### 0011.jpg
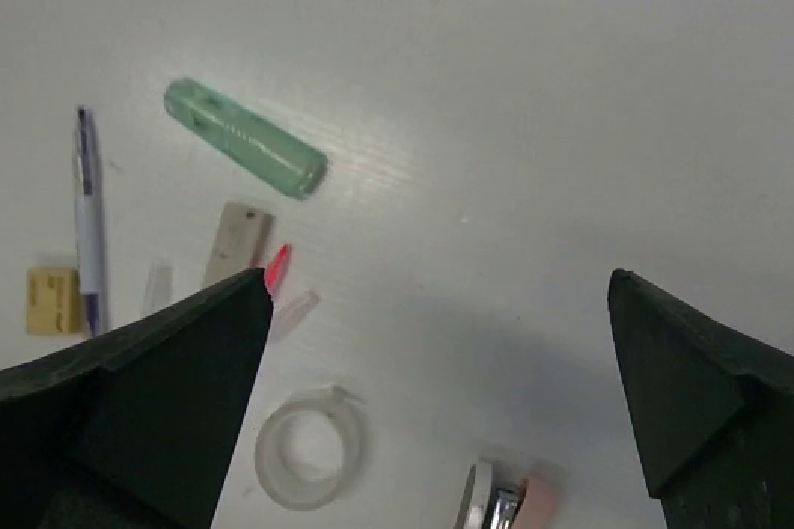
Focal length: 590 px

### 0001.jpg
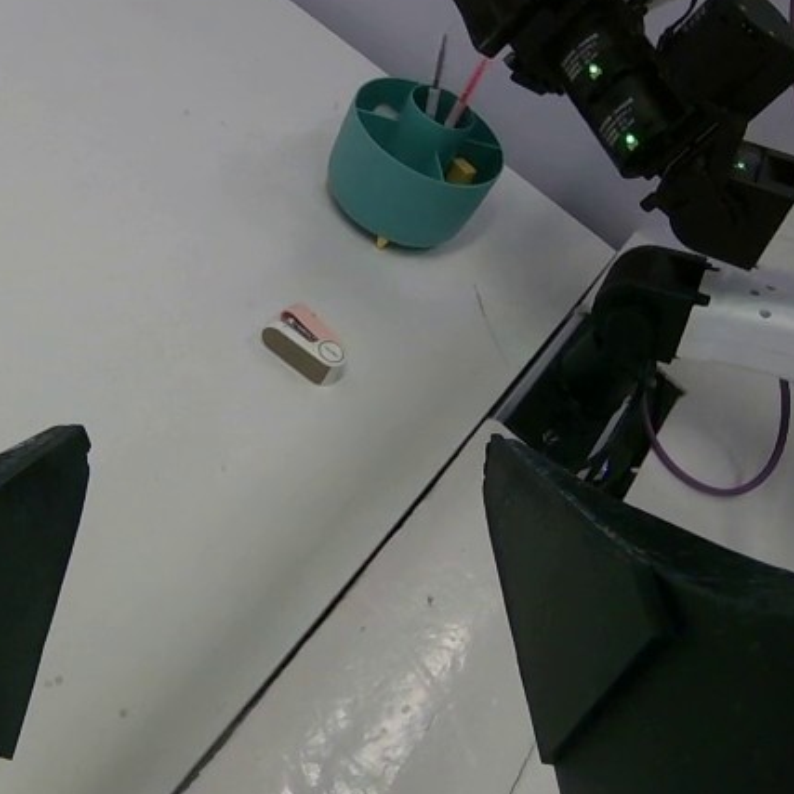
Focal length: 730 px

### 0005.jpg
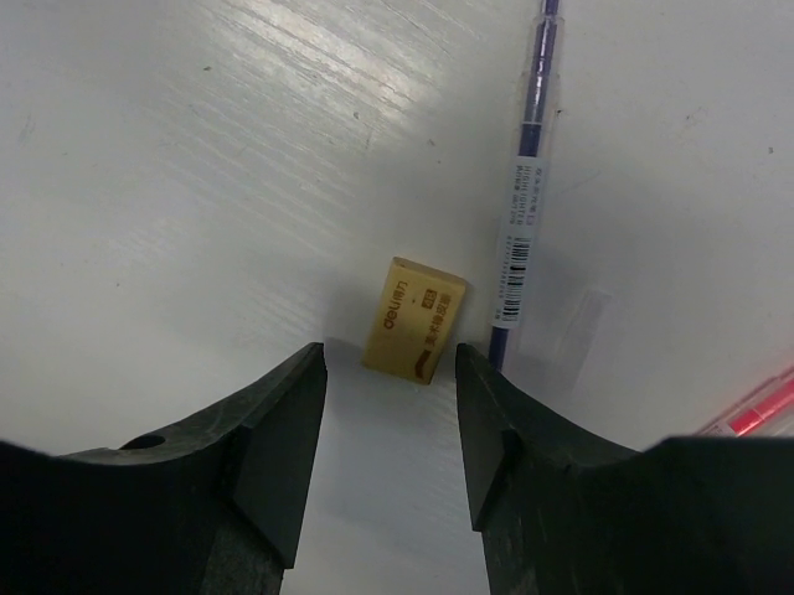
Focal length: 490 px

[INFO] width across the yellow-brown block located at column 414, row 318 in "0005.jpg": 2.3 centimeters
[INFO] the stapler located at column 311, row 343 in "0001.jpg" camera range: 55.1 centimeters
